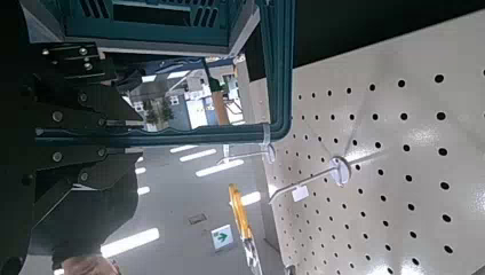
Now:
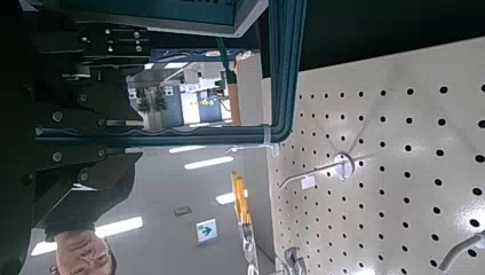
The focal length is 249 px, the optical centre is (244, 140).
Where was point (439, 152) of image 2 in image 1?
[442, 151]
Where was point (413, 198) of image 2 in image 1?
[418, 205]
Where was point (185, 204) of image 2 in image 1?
[199, 211]
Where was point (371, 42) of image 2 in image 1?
[354, 32]
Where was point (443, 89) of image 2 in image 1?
[438, 78]
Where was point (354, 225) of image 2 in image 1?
[358, 235]
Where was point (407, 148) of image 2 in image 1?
[405, 148]
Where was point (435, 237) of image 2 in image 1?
[448, 250]
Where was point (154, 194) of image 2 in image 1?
[168, 204]
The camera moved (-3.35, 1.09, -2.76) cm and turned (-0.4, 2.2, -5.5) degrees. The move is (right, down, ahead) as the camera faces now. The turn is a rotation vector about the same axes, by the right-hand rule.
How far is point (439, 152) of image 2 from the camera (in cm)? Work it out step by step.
In image 1: (442, 151)
Lens distortion: small
Corrected for the turn = (442, 151) rotated by (0.4, -2.2, 5.5) degrees = (425, 167)
Disparity in y = 167 - 152 = 15 px
Pixels from centre = 167 - 140 = 27 px
Depth = (focal length * move down - pixels from centre * move ahead) / disparity = (249 * 1.09 - 27 * (-2.76)) / 15 = (271.41 - (-74.52)) / 15 = 345.93 / 15 = 23.1 cm
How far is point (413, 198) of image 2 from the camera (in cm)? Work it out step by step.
In image 1: (418, 205)
Lens distortion: small
Corrected for the turn = (418, 205) rotated by (0.4, -2.2, 5.5) degrees = (397, 217)
Disparity in y = 217 - 198 = 19 px
Pixels from centre = 217 - 140 = 77 px
Depth = (focal length * move down - pixels from centre * move ahead) / disparity = (249 * 1.09 - 77 * (-2.76)) / 19 = (271.41 - (-212.52)) / 19 = 483.93 / 19 = 25.5 cm
